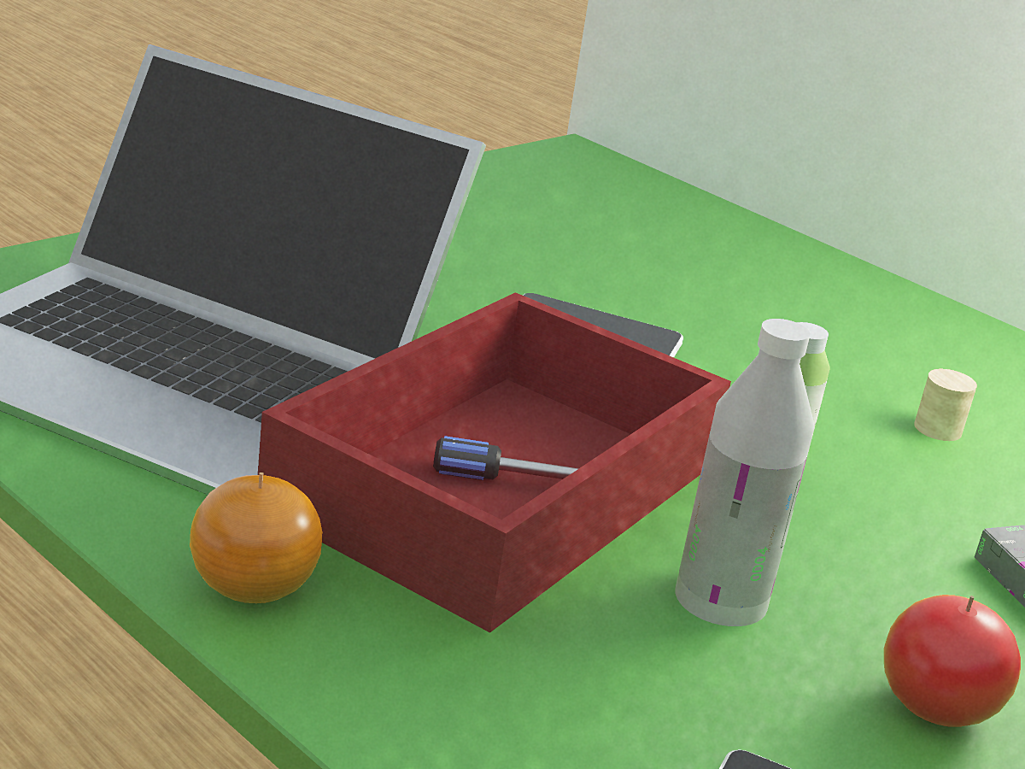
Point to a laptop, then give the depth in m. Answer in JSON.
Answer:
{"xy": [230, 267], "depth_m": 1.308}

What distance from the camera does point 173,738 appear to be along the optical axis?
86.76 inches

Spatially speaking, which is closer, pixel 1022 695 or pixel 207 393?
pixel 1022 695

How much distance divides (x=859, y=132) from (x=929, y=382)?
41.1cm

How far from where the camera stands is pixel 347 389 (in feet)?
3.61

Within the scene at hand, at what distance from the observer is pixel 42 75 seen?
15.240 ft

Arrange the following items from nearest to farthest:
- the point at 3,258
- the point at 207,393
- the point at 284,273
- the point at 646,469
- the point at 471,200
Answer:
the point at 646,469 < the point at 207,393 < the point at 284,273 < the point at 3,258 < the point at 471,200

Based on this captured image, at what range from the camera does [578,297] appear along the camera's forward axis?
146.9 centimetres

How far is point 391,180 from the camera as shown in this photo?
4.177ft

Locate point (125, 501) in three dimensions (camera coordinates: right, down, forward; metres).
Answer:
(-0.262, 0.080, 1.064)

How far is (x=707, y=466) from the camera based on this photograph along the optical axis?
100.3 centimetres

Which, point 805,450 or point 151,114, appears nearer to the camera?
point 805,450

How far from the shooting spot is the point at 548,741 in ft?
2.97

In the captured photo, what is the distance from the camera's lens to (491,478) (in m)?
1.14

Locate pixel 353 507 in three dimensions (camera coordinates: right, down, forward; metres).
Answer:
(-0.104, 0.080, 1.025)

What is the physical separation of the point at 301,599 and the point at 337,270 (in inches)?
14.36

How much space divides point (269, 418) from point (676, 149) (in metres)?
0.88

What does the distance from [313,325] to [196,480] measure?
23.3 cm

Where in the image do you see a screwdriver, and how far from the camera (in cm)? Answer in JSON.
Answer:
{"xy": [486, 461], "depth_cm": 113.3}
